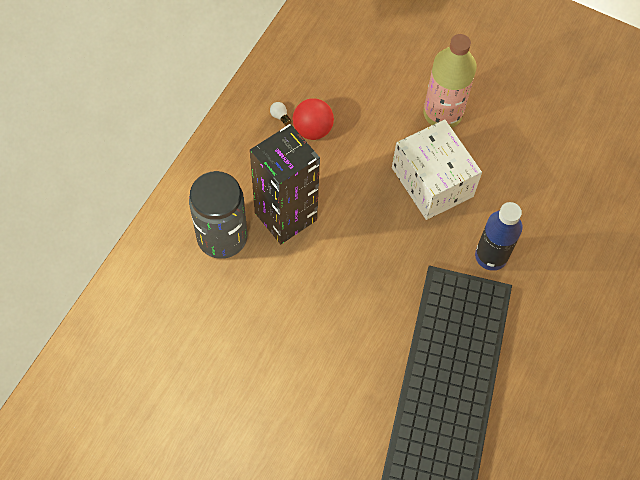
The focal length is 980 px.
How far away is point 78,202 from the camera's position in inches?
87.67

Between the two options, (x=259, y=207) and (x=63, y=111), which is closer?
(x=259, y=207)

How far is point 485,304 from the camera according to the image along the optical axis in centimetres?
146.7

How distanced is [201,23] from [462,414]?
1.41m

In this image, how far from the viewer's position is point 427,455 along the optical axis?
1368 millimetres

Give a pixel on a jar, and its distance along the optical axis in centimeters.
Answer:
(218, 214), 137.6 centimeters

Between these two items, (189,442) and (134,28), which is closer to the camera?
(189,442)

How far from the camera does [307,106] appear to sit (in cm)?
155.3

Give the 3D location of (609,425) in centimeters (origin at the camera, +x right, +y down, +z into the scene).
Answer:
(41.8, 26.8, 140.9)

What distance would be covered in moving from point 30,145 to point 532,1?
3.966ft

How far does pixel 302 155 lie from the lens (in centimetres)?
136.0

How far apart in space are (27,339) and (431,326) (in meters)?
1.02

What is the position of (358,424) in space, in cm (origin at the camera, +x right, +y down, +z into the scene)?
(5.5, 26.5, 140.1)

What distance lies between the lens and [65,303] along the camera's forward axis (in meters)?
2.12

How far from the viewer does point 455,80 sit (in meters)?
1.49

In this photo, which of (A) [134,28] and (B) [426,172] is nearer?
(B) [426,172]

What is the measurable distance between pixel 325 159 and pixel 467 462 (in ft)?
1.75

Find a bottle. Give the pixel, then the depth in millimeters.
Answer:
(499, 237), 1412 millimeters

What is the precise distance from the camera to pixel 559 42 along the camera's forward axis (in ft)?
5.57
